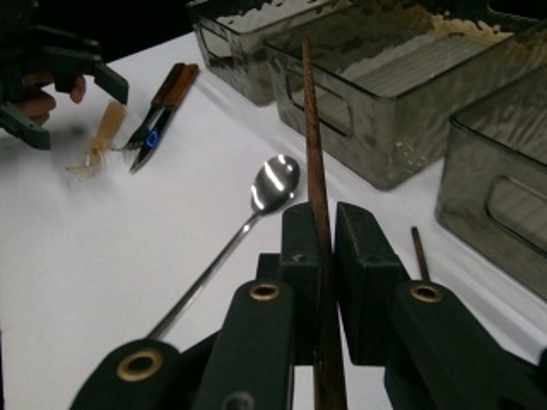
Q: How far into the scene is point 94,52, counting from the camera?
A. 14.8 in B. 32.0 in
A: A. 14.8 in
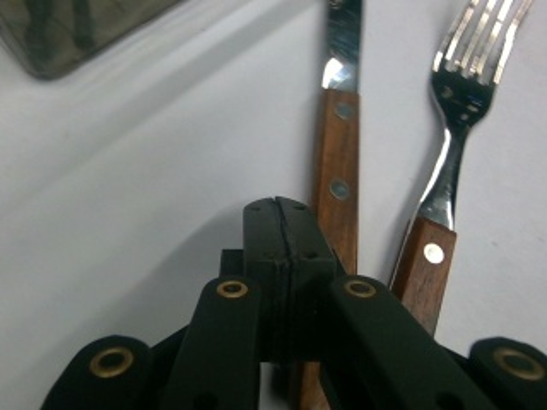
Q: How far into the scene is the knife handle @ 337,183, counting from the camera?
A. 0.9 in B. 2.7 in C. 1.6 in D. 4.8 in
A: D. 4.8 in
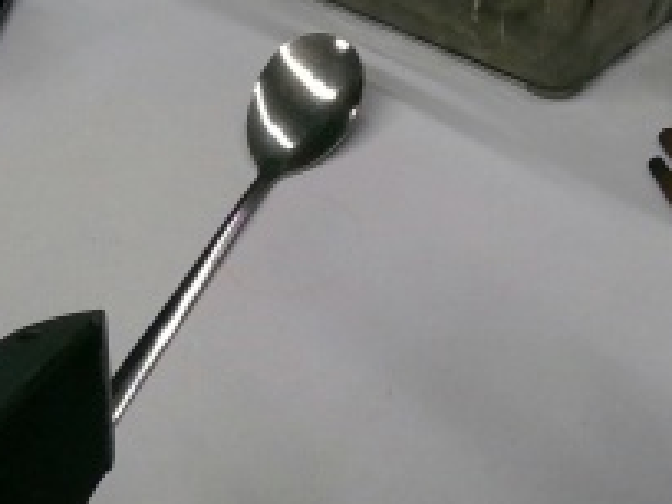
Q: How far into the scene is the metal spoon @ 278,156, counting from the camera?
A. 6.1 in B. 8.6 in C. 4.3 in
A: B. 8.6 in
